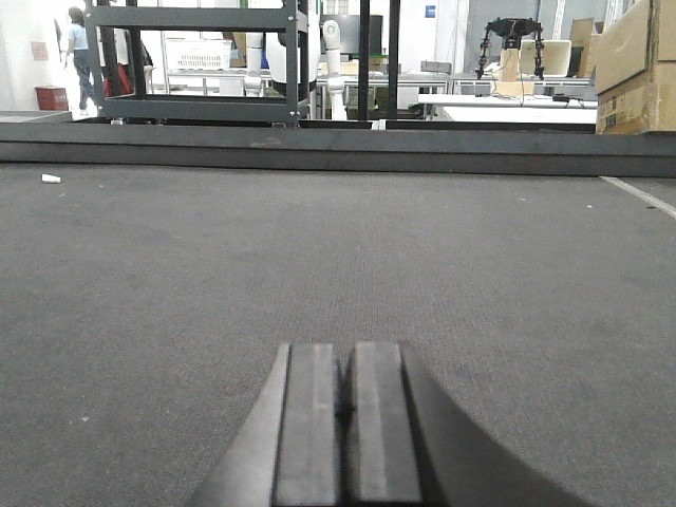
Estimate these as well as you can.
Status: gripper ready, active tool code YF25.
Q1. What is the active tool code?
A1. The active tool code is YF25.

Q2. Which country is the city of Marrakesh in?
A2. Marrakesh is in Morocco.

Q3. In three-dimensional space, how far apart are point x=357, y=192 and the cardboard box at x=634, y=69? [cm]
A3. 55.4

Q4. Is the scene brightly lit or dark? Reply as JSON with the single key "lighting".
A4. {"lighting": "bright"}

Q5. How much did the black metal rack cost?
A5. The photo can't show what the rack cost, so I can't tell.

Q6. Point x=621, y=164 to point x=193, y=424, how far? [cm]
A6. 89.6

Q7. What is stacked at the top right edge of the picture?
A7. Brown cardboard boxes are stacked there.

